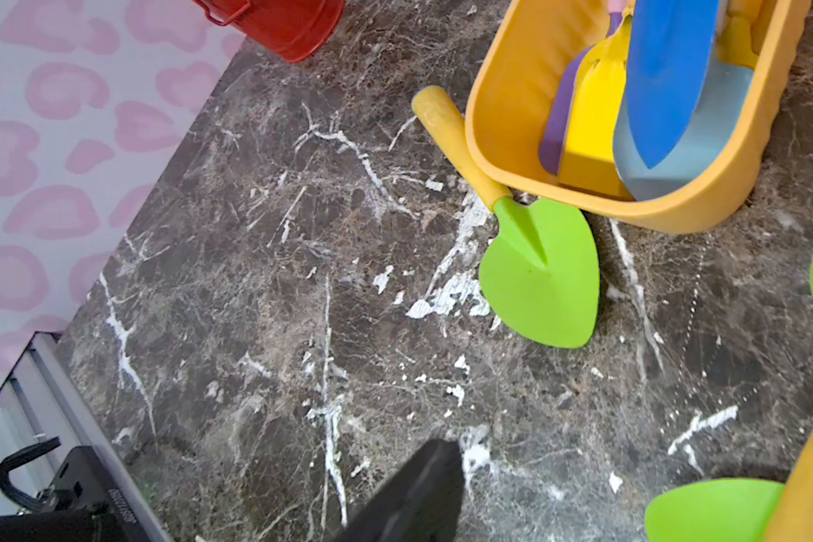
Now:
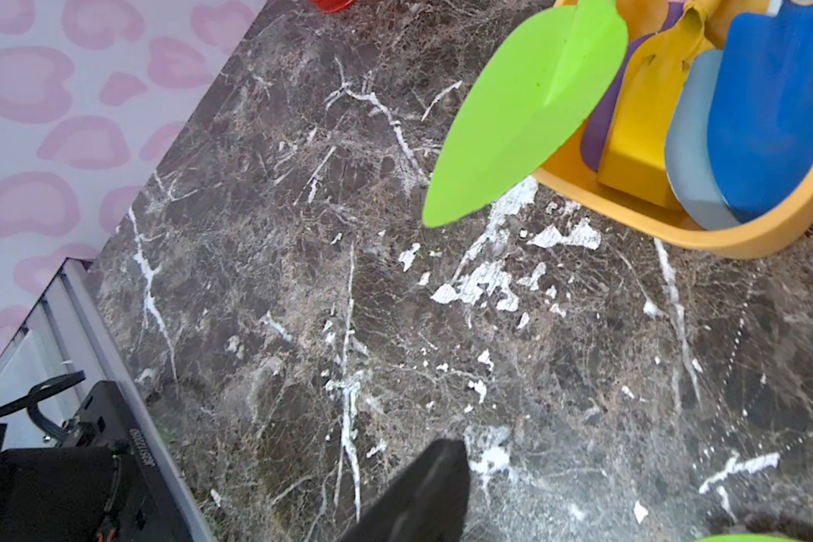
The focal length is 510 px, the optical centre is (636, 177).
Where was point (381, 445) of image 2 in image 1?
[364, 462]
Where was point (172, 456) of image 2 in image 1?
[153, 510]
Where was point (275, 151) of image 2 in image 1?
[246, 198]
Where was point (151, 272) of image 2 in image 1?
[125, 333]
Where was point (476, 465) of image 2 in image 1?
[463, 464]
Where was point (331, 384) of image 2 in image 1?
[312, 412]
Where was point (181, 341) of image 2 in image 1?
[159, 395]
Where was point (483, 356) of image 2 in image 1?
[459, 362]
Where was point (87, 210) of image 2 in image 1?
[56, 280]
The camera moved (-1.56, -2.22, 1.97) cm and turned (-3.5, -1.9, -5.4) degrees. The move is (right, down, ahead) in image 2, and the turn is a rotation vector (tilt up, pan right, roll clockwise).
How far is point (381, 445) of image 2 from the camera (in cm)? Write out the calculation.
Same point in image 1: (364, 462)
Lens distortion: small, but non-square pixels can throw off triangulation
Depth ≈ 29.9 cm
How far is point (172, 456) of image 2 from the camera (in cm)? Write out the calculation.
Same point in image 1: (153, 510)
Lens distortion: small, but non-square pixels can throw off triangulation
Depth ≈ 37.2 cm
